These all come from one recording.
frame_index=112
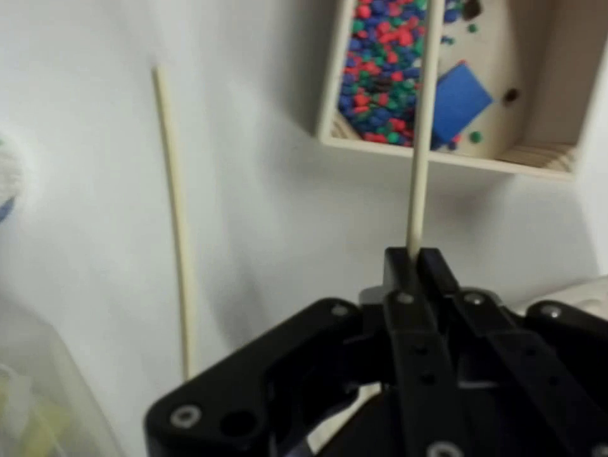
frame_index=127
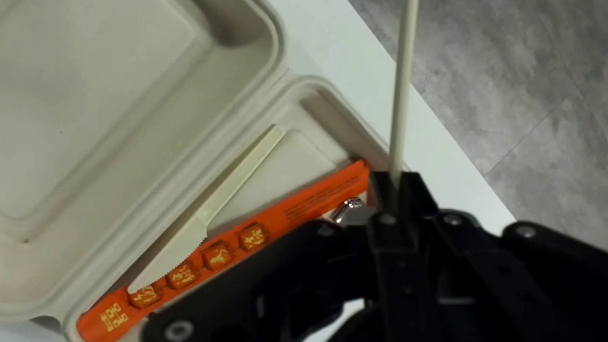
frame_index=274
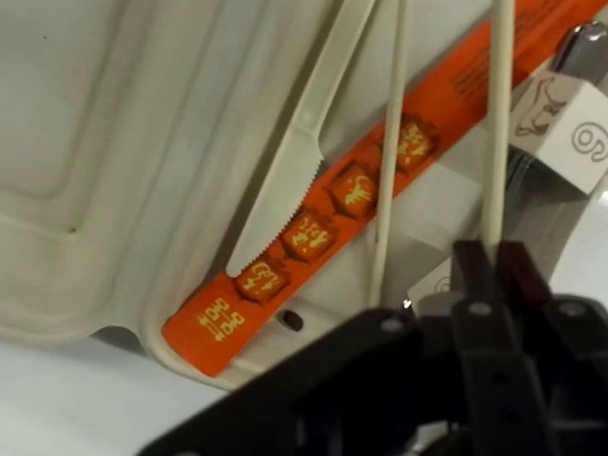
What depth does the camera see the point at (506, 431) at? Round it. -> The z-distance from the camera to the point at (506, 431) is 8cm.
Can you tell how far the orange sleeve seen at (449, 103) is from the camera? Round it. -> The orange sleeve seen at (449, 103) sits 23cm from the camera.
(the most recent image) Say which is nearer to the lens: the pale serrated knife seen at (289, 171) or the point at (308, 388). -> Weighing the pale serrated knife seen at (289, 171) against the point at (308, 388) for camera distance, the nearer is the point at (308, 388).
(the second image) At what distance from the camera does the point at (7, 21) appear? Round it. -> The depth at the point at (7, 21) is 24cm.
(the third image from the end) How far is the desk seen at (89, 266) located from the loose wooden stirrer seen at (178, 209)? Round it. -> The distance of the desk seen at (89, 266) from the loose wooden stirrer seen at (178, 209) is about 7cm.
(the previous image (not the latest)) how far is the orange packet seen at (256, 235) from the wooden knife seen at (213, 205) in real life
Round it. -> The distance from the wooden knife seen at (213, 205) to the orange packet seen at (256, 235) is 4cm.
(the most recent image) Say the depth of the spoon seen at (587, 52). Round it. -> The distance from the camera to the spoon seen at (587, 52) is 23cm.
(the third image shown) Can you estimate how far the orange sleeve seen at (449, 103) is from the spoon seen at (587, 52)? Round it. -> Measured in 3D, the distance from the spoon seen at (587, 52) to the orange sleeve seen at (449, 103) is 6cm.
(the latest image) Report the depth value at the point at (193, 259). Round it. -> The point at (193, 259) sits 24cm from the camera.
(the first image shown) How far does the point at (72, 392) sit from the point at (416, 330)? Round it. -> The straight-line distance between the point at (416, 330) and the point at (72, 392) is 28cm.
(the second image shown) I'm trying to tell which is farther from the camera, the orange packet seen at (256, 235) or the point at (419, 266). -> When the orange packet seen at (256, 235) and the point at (419, 266) are compared by camera distance, the farther is the orange packet seen at (256, 235).
